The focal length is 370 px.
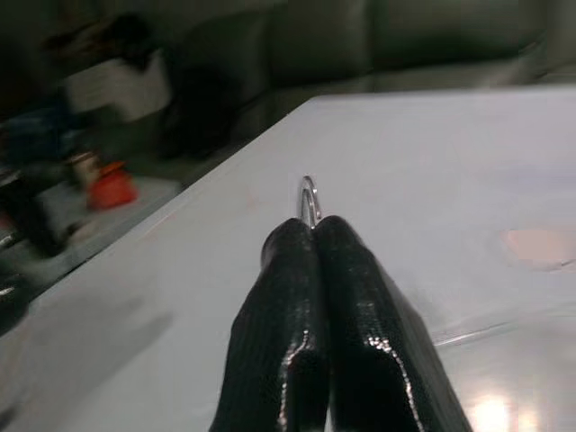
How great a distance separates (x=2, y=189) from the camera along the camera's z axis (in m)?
0.867

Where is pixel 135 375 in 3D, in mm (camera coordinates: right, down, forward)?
(-93, 99, 221)

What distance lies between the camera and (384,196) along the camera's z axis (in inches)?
13.69

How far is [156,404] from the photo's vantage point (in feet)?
0.659

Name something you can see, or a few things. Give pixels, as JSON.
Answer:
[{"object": "thin silver wire hook", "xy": [309, 199]}]

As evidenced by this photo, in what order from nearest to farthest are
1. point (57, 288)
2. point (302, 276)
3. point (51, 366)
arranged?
point (302, 276), point (51, 366), point (57, 288)

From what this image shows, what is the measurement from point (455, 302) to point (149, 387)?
189 millimetres

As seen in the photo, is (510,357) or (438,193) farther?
(438,193)

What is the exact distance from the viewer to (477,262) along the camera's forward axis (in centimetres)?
24.9

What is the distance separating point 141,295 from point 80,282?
0.077 metres

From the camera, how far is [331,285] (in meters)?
0.068

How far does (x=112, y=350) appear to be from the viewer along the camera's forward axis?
0.243 metres

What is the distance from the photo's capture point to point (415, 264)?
25.9cm

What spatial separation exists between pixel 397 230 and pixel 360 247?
23.3 centimetres

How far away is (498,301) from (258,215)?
217 millimetres

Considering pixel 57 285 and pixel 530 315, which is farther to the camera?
pixel 57 285

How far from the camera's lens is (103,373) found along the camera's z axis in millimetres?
227

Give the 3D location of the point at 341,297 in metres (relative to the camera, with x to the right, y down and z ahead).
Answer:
(0.009, 0.015, 0.064)
